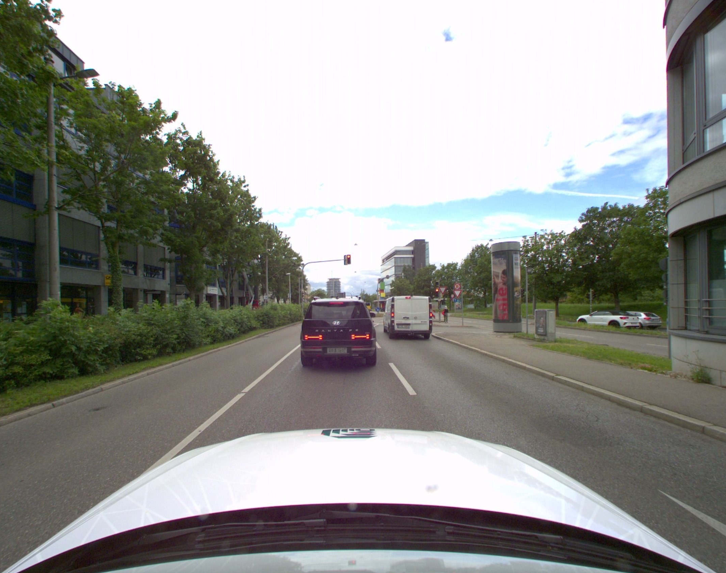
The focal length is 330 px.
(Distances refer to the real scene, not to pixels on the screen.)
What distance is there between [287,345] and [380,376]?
685 centimetres

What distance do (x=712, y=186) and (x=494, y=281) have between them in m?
12.8

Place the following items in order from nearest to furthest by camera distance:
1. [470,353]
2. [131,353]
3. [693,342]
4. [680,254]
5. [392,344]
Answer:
[693,342], [680,254], [131,353], [470,353], [392,344]

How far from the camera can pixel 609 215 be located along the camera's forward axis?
123 ft

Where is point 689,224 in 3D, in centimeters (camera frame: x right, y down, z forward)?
(591, -110, 642)

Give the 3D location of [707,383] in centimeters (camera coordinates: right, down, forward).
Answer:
(581, 163, 586)

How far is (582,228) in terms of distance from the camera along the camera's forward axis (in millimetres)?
40688

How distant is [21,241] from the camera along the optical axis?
15.3m

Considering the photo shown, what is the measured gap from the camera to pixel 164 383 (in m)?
6.68

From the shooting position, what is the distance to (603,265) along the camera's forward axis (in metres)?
37.4

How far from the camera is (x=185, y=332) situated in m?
10.8

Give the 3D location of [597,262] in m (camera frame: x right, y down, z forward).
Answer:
(25.56, -2.46, 37.98)

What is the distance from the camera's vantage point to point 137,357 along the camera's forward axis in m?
8.52

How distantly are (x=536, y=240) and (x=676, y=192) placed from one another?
3758 centimetres

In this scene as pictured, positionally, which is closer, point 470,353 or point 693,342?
point 693,342

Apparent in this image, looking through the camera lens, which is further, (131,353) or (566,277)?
(566,277)

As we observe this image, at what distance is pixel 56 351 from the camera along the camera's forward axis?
6.17m

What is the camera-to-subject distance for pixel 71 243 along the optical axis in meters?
17.9

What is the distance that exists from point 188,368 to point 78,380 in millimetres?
2456

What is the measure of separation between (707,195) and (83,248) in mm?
25702

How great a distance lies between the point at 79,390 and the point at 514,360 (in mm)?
9487

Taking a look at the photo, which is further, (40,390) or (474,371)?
(474,371)

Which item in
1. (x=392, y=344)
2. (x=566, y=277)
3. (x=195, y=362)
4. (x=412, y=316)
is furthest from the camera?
(x=566, y=277)
